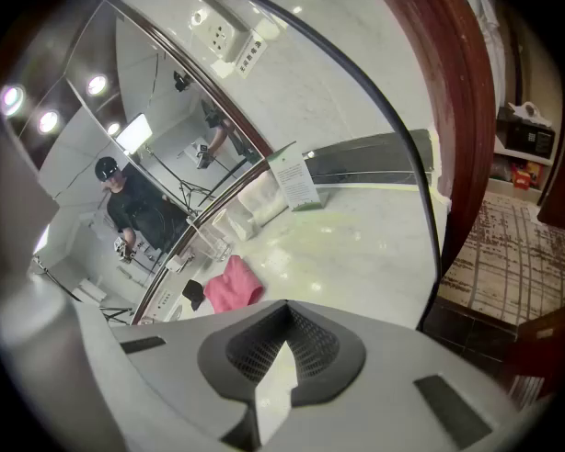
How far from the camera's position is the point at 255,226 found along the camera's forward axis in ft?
1.431

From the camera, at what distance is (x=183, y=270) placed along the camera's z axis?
484 millimetres

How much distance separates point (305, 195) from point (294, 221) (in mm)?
68

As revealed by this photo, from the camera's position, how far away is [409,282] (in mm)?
113

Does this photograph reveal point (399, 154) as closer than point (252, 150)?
Yes

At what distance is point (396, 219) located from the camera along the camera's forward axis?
17.0 cm

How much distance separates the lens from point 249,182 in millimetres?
402

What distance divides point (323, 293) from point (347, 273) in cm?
4.3

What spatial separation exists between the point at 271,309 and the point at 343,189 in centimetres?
28.3

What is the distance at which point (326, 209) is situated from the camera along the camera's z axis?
28.3cm

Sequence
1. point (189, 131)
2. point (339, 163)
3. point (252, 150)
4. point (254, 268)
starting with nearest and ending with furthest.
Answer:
1. point (339, 163)
2. point (254, 268)
3. point (252, 150)
4. point (189, 131)

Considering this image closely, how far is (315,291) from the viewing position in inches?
7.22

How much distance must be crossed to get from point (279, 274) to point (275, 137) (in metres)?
0.312

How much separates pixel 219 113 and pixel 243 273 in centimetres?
41.1

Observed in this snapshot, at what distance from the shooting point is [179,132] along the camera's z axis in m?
1.652

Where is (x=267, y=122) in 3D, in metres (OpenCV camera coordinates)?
(-0.037, -0.240, 0.279)

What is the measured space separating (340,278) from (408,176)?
19.4 cm

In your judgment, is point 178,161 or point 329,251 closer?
point 329,251

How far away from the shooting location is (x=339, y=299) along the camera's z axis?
0.509 ft

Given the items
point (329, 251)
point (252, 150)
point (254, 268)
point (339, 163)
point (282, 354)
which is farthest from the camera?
point (252, 150)

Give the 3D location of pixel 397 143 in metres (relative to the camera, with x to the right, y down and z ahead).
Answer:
(0.158, -0.117, 0.140)

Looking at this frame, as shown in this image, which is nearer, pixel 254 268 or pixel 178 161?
pixel 254 268

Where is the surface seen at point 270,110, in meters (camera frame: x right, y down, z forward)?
(-0.029, -0.243, 0.244)
